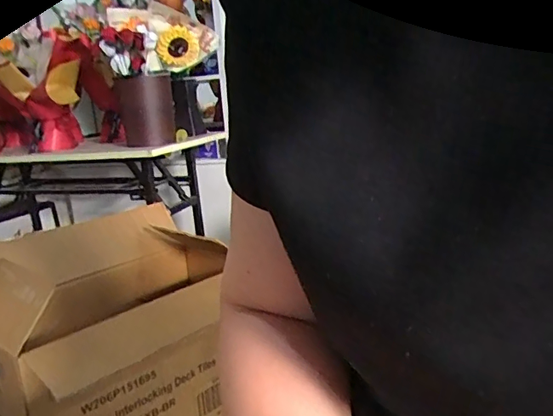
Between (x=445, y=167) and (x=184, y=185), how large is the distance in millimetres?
1976

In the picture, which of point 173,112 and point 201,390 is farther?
point 173,112

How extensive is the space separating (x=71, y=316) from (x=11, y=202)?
54.66 inches

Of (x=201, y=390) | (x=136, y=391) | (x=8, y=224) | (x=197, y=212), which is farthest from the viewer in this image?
(x=8, y=224)

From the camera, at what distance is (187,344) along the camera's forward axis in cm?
130.3

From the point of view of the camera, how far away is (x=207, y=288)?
1.20 m

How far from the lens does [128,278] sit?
58.88 inches

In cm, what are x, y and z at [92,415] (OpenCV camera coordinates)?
(-40.3, 45.4, 111.2)

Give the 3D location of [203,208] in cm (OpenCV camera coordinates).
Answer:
(-31.3, 0.0, 218.9)

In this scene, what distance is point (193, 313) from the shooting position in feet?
3.80

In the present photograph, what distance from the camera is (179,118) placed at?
6.404ft

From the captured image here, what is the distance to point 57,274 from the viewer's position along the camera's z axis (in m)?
1.24

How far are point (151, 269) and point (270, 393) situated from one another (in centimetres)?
135.5

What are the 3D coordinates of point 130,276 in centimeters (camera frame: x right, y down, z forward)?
(-43.2, 20.2, 150.7)

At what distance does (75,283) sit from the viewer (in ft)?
4.24

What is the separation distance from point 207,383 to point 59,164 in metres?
1.45

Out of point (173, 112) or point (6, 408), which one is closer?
point (6, 408)

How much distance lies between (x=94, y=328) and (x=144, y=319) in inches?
4.01

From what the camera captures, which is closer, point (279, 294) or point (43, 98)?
point (279, 294)

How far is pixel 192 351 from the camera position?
131.4 cm

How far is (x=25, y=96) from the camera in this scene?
1816mm

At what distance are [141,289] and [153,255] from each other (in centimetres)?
12.7

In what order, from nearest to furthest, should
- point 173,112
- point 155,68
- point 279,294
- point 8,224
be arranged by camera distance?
1. point 279,294
2. point 155,68
3. point 173,112
4. point 8,224
